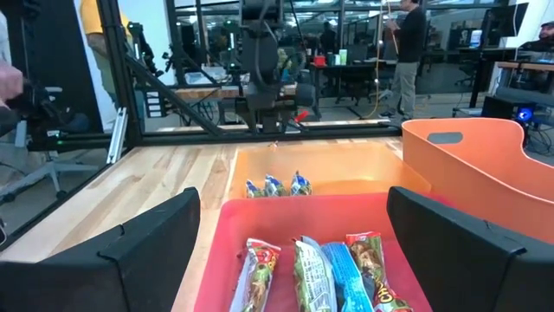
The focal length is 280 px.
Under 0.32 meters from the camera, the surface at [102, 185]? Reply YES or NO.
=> NO.
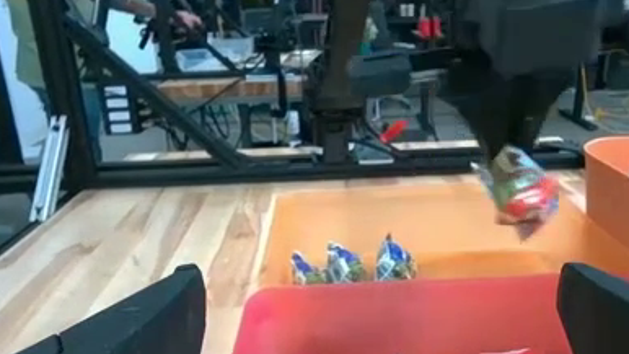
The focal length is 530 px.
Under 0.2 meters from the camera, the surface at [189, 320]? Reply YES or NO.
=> YES.
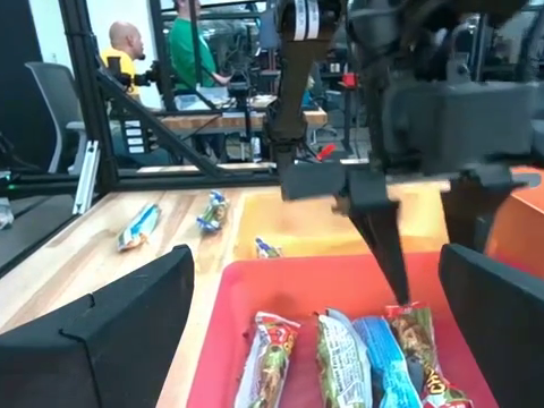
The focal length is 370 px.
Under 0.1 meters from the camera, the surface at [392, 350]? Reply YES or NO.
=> NO.
